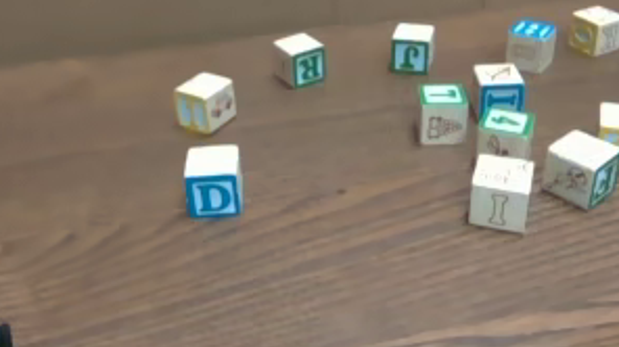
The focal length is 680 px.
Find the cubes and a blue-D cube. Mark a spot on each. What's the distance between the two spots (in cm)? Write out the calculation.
Cubes: pixel (502, 195), depth ≈ 36.3 cm
Blue-D cube: pixel (212, 182), depth ≈ 38.7 cm
Offset across the image ≈ 15.9 cm
Depth offset = 38.7 - 36.3 = 2.4 cm
Distance = √(offset across the image² + depth offset²) = √(15.9² + 2.4²) = 16.1 cm
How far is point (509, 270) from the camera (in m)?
0.35
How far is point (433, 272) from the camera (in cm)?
34.8
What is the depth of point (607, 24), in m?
0.54
